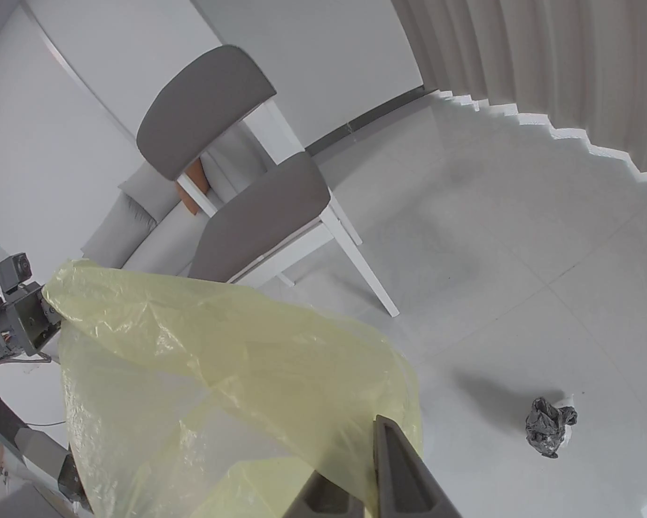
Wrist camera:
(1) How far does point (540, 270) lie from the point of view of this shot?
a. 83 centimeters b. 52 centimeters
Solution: b
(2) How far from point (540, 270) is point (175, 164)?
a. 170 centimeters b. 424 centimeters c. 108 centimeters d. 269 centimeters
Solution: c
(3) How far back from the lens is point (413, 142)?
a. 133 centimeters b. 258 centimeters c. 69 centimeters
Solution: a
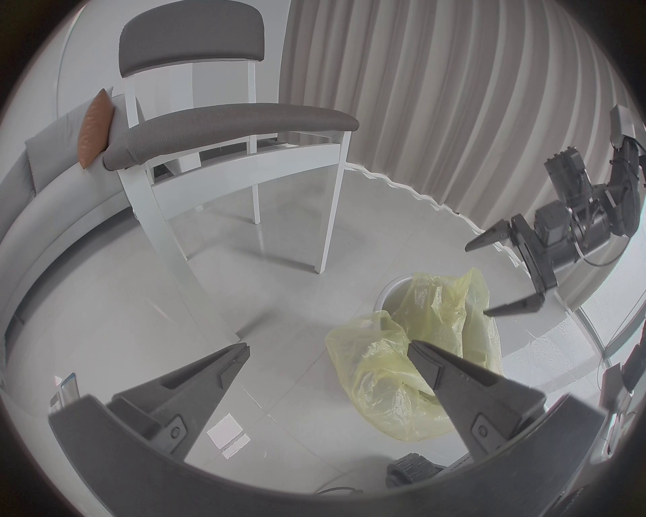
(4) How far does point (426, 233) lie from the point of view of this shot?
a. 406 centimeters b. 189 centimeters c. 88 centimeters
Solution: c
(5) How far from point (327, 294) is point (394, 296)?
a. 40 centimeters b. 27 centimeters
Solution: b
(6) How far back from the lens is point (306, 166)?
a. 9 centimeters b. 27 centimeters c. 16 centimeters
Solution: b
